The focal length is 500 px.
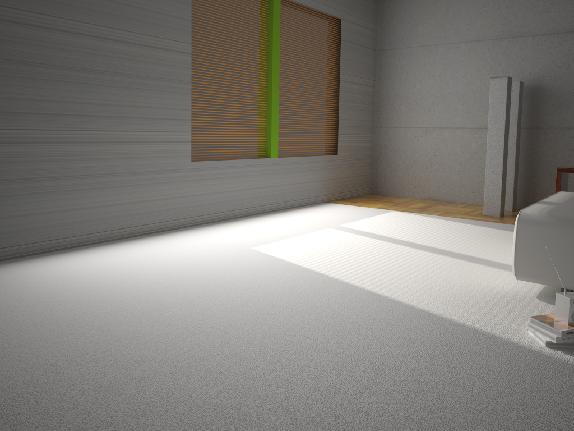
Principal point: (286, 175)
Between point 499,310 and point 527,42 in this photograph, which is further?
point 527,42

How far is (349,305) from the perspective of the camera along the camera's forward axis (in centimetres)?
283

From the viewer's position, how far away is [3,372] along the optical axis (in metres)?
1.98

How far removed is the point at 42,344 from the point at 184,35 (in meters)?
3.36

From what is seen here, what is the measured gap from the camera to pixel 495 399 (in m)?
1.85

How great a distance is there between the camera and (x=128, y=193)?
4.45m

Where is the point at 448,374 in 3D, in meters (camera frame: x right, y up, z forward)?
(0.67, -0.81, 2.04)

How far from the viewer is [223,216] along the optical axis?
5438 mm

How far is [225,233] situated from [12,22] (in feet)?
8.13

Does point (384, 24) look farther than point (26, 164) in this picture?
Yes

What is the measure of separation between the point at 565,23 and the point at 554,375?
18.5 feet

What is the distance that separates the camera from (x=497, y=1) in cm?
678

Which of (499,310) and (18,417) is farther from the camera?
(499,310)

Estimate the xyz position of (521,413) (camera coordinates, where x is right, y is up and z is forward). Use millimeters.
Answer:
(830, -842, 1754)

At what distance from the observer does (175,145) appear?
191 inches

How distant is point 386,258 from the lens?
3.92m

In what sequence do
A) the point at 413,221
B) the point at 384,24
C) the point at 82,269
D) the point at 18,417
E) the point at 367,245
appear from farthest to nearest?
the point at 384,24 > the point at 413,221 > the point at 367,245 > the point at 82,269 > the point at 18,417

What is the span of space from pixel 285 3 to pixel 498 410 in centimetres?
534

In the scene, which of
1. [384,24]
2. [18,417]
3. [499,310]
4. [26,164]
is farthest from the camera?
[384,24]

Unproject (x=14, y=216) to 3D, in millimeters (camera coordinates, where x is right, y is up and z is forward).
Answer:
(-2025, -305, 3680)

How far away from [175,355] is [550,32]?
250 inches

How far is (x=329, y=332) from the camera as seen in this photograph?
2.44 metres

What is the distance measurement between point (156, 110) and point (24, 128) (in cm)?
121
